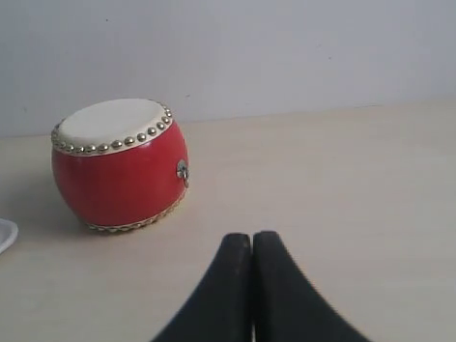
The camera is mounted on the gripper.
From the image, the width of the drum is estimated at 13.4 cm.
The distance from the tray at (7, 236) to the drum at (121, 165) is 15.9 cm.
